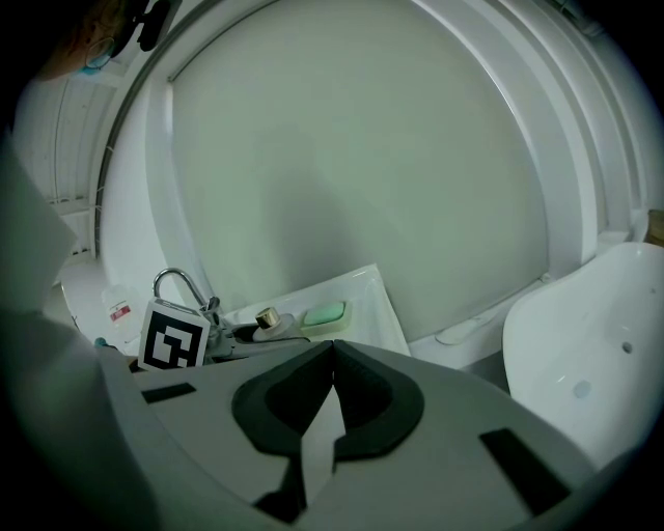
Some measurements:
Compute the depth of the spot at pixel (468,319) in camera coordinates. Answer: Around 493 mm.
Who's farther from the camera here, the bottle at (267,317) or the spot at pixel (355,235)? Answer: It's the spot at pixel (355,235).
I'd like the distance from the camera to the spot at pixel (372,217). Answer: I'd say 466 mm.
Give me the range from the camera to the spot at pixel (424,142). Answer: I'd say 375 mm.
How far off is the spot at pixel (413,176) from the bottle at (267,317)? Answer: Roughly 523 mm in a straight line.
